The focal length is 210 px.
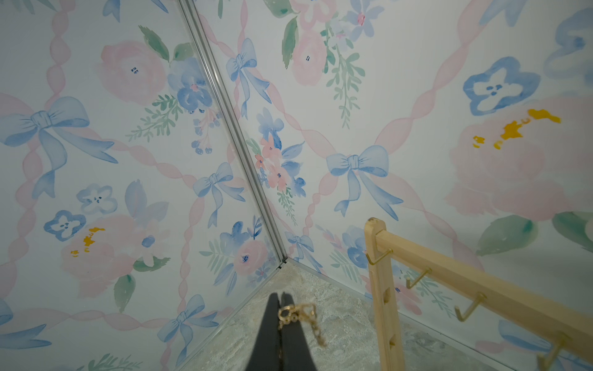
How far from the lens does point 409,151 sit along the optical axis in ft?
1.165

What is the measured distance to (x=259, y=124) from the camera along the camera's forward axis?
24.35 inches

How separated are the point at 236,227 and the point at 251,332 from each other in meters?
0.302

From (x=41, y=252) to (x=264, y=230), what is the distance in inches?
22.91

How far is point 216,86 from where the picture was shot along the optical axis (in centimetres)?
64.4

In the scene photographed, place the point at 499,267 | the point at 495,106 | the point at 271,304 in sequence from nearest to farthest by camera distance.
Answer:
1. the point at 271,304
2. the point at 495,106
3. the point at 499,267

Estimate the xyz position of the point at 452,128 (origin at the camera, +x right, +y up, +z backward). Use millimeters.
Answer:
(246, 78, -301)

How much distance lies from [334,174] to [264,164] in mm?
274

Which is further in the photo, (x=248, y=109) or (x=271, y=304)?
(x=248, y=109)

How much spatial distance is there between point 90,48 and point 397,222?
2.483 ft

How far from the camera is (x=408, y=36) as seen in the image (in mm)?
293

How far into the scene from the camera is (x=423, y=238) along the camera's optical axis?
40.5 centimetres

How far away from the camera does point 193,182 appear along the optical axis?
24.88 inches

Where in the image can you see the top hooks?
[418,279]

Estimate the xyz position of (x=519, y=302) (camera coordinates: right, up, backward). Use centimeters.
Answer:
(16.6, -7.6, -14.5)

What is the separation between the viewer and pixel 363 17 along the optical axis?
1.061 feet

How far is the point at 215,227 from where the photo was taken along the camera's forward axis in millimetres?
691

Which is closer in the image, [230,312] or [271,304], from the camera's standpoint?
[271,304]

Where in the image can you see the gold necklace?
(297, 313)
